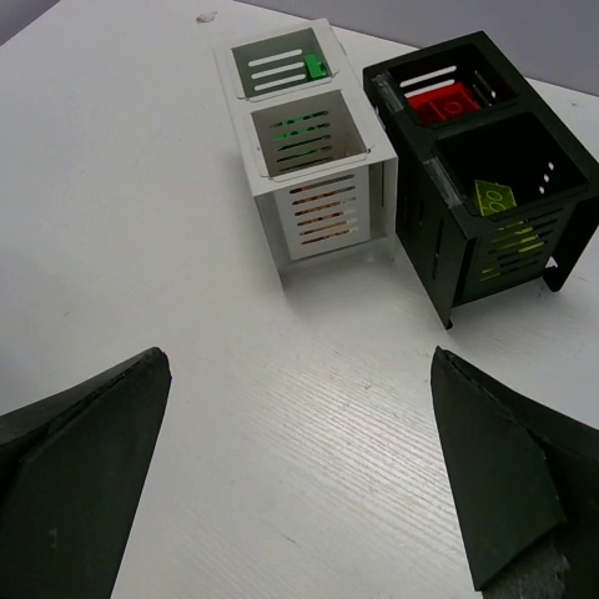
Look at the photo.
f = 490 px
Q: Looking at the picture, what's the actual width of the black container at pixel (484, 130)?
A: 5.3 in
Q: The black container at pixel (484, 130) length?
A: 8.1 in
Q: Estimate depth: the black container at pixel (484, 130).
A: 13.9 in
